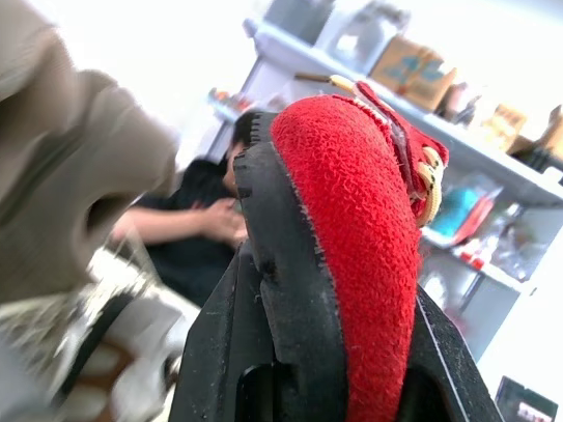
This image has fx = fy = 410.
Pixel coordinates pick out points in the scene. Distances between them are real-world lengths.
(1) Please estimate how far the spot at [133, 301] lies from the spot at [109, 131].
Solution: Roughly 12 centimetres.
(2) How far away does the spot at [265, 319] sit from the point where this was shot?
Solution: Roughly 6 centimetres.
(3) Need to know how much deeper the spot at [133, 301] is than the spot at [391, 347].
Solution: Roughly 19 centimetres.
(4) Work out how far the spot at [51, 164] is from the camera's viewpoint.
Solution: Roughly 16 centimetres.
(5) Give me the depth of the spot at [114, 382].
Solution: Roughly 21 centimetres.
